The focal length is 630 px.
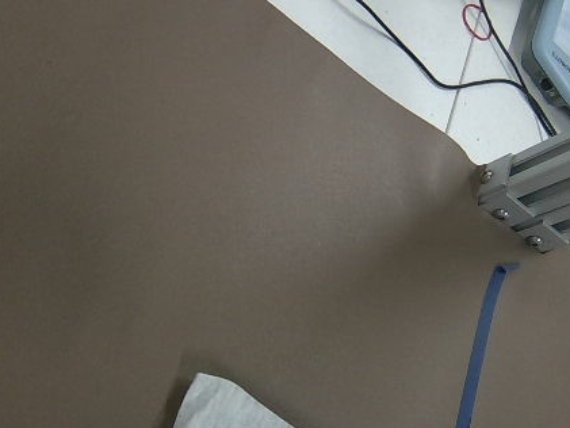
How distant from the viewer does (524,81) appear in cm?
67.6

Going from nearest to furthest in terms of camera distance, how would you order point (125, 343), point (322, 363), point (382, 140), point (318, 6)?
point (125, 343)
point (322, 363)
point (382, 140)
point (318, 6)

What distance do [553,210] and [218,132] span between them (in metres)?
0.211

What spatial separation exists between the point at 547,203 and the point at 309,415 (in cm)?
19.8

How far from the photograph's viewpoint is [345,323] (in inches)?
12.83

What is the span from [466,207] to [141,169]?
211 millimetres

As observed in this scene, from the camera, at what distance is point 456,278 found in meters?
0.378

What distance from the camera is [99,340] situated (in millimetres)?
259

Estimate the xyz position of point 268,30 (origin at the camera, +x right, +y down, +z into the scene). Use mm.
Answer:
(-9, -103, 363)

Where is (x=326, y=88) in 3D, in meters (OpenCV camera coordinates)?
(0.024, -0.073, 0.372)

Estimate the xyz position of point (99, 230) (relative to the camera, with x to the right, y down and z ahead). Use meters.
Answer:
(-0.081, 0.007, 0.274)

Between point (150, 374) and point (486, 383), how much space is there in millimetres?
203

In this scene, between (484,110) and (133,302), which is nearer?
(133,302)

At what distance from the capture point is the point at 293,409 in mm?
295

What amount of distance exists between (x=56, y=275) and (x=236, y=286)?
0.271 feet

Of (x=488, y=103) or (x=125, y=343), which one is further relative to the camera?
(x=488, y=103)

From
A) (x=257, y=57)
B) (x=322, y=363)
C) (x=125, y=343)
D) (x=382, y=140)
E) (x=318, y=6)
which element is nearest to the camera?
(x=125, y=343)

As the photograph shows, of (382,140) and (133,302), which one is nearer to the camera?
(133,302)

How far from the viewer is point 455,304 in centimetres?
37.1

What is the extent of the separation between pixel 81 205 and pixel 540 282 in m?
0.299

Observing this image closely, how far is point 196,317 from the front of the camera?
0.285 m

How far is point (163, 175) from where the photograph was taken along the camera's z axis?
29.9 cm

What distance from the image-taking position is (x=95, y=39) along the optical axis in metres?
0.304
